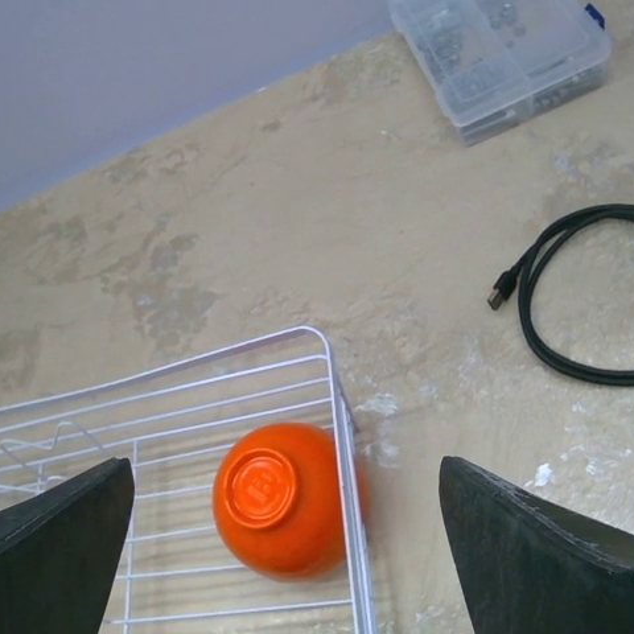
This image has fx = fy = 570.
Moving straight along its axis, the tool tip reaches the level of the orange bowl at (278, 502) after 10.7 cm.
